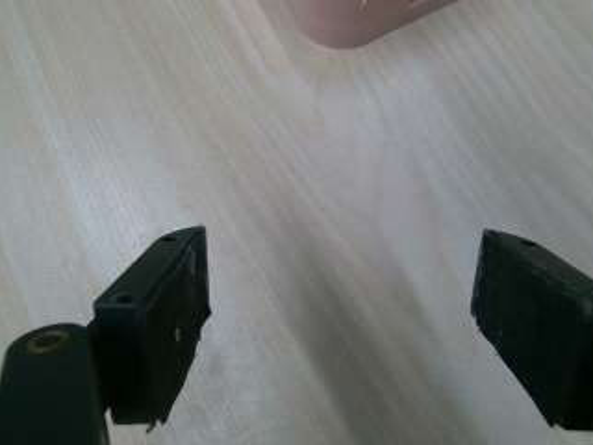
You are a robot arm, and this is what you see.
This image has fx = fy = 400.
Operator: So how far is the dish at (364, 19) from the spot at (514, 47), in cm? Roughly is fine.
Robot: 6 centimetres
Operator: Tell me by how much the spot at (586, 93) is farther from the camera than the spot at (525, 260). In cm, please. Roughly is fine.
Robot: 7 centimetres
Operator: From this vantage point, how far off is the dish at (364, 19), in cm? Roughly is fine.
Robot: 14 centimetres
